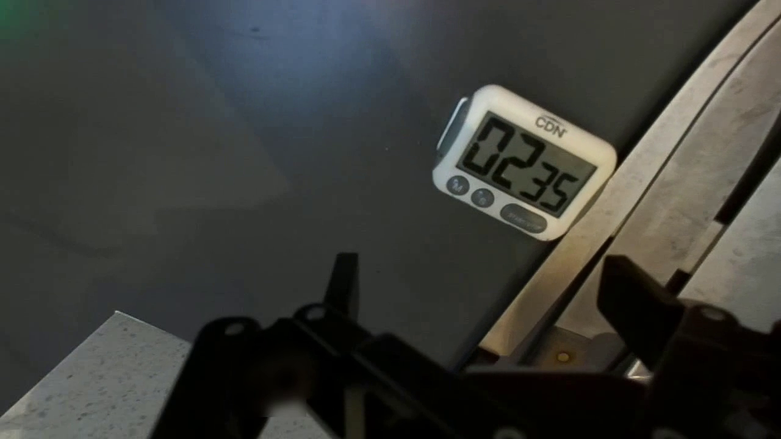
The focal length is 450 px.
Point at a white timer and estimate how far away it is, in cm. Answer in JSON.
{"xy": [525, 166], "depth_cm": 23.1}
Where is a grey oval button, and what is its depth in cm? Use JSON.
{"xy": [516, 215], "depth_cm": 24.1}
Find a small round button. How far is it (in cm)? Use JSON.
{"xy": [481, 196], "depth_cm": 23.9}
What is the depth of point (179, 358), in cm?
34.8
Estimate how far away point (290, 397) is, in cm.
11.7
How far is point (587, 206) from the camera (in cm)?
24.4
